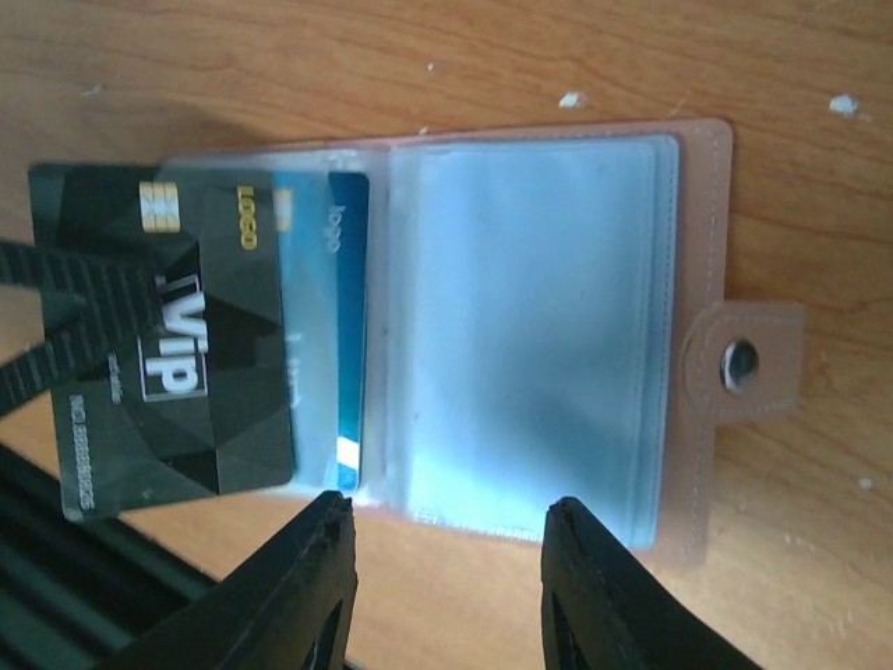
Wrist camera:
in the cam frame, jaws up or down toward the blue card near (335, 307)
up
Is the black card near (168, 363) or the card holder near (530, 321) nearer my end effector?
the card holder
how far ahead of the gripper tips is the blue card near (335, 307) along its axis
62 mm
